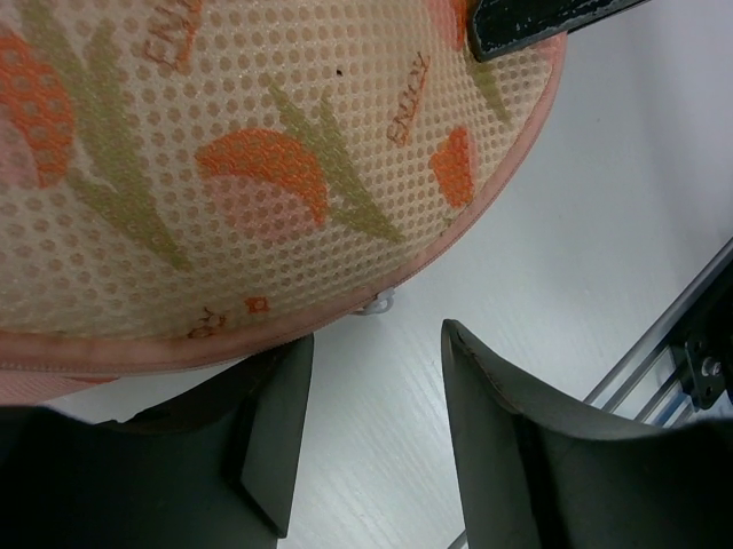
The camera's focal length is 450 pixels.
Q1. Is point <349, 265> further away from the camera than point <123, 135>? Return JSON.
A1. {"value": true}

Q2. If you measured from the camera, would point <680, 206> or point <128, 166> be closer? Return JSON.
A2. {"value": "point <128, 166>"}

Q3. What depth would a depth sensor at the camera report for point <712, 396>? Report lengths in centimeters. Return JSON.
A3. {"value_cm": 28.3}

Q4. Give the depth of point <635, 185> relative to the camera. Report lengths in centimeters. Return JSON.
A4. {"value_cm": 22.9}

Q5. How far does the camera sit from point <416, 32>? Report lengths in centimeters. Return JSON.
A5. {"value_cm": 10.4}

